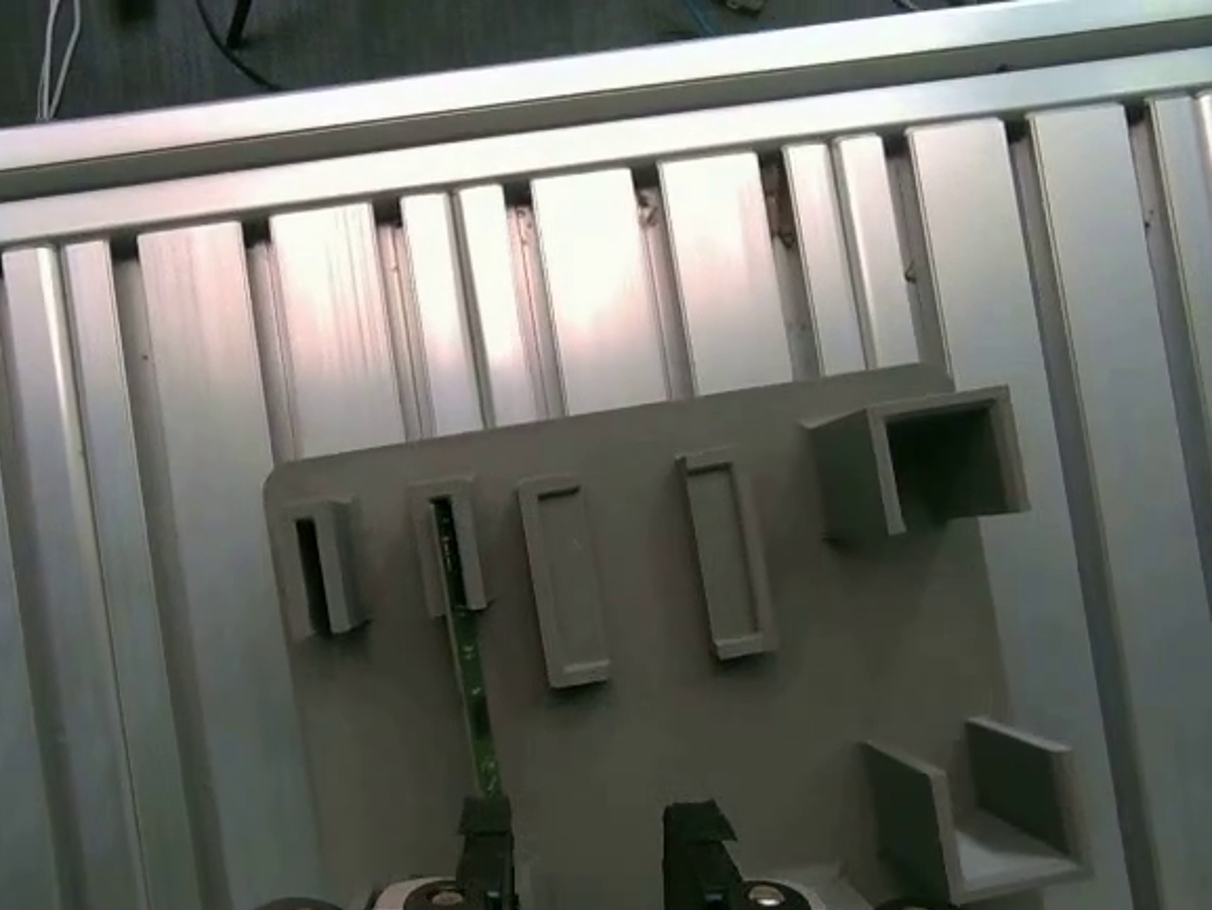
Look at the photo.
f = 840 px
The spot occupied by the grey slot block at 729,545 is where the grey fixture plate at 864,642 needs to end up; what move in the camera's left/right, up/down and forward/back directions gets it there?
Answer: left: 4.2cm / up: 2.9cm / back: 0.9cm
Is the grey slot block at 729,545 over 4.1cm across? Answer yes or no.
Answer: no
